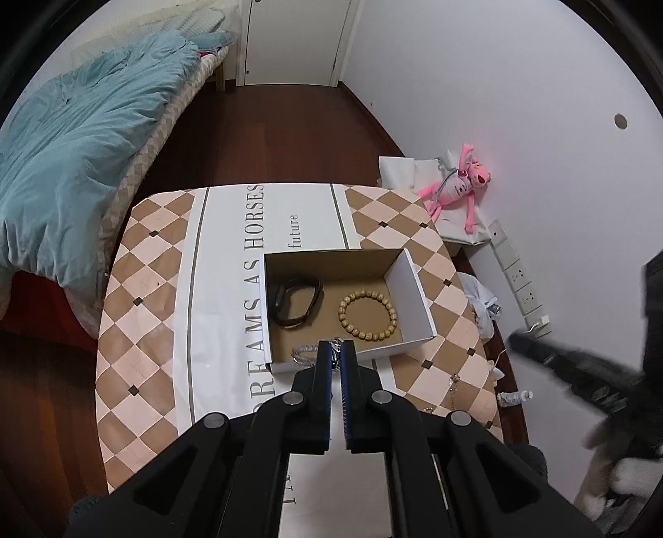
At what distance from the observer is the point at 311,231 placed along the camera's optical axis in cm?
38.7

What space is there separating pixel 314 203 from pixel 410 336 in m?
0.265

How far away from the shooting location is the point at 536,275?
2.066 ft

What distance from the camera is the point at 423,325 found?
27.8 cm

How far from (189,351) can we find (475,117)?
1.114m

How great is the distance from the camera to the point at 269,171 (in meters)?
1.099

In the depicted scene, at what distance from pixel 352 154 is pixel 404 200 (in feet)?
3.248

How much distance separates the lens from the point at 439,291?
38.0 centimetres

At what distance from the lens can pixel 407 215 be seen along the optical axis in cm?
45.2

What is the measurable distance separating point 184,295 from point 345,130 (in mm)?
1539

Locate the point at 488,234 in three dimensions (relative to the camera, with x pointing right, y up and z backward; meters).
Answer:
(0.573, 0.173, -0.805)

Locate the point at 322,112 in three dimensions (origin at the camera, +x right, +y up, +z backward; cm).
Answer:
(-7.7, 121.8, -153.8)

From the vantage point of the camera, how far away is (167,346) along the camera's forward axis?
0.849ft

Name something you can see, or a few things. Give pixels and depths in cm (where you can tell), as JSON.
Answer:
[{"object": "thin chain", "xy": [454, 383]}, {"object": "white cardboard box", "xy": [410, 282], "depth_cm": 30.2}, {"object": "checked cloth", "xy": [145, 290], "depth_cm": 28.4}, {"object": "silver chain bracelet", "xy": [306, 354]}, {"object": "wooden bead bracelet", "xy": [368, 315]}, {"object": "blue duvet", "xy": [75, 166]}]

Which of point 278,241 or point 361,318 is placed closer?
point 361,318

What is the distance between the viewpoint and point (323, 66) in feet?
5.438

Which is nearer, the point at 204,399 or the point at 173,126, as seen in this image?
the point at 204,399

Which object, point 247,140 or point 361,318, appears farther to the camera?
point 247,140
